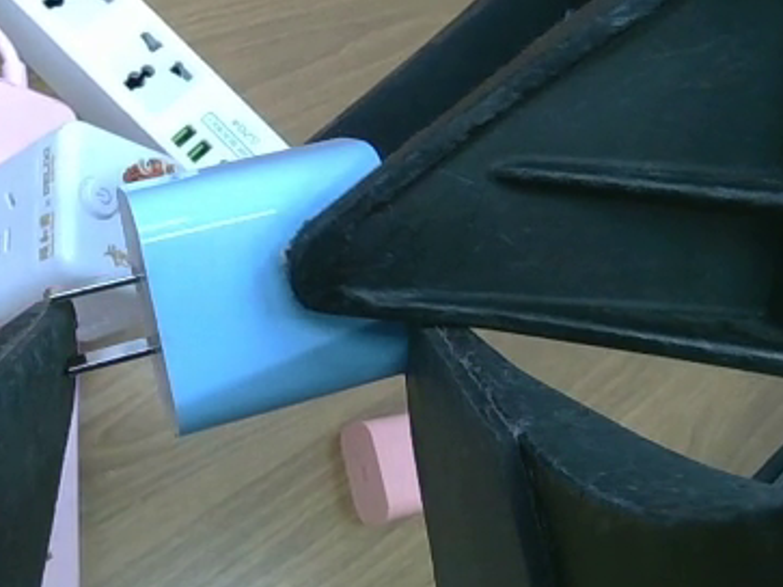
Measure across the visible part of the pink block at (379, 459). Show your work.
Real span ≈ 4.1 cm
Opposite edges: (372, 419), (390, 521)
Span in the image = √((390 − 372)² + (521 − 419)²) = 104 px
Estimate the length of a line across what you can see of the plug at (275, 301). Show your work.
Real span ≈ 4.0 cm
Opposite edges: (242, 159), (298, 399)
Span in the image = √((298 − 242)² + (399 − 159)²) = 246 px
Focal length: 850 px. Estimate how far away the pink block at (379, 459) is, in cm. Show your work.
Distance from the camera = focal length × real span / span in the image = 850 × 4.1 / 104 = 33.5 cm
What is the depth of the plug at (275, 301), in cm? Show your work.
Distance from the camera = focal length × real span / span in the image = 850 × 4.0 / 246 = 13.8 cm
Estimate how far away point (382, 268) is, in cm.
12.8
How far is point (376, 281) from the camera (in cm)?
12.9
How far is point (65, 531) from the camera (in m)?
0.29
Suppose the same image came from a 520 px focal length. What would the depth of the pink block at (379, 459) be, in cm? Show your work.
Distance from the camera = focal length × real span / span in the image = 520 × 4.1 / 104 = 20.5 cm
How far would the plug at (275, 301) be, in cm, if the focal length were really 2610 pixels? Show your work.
Distance from the camera = focal length × real span / span in the image = 2610 × 4.0 / 246 = 42.4 cm
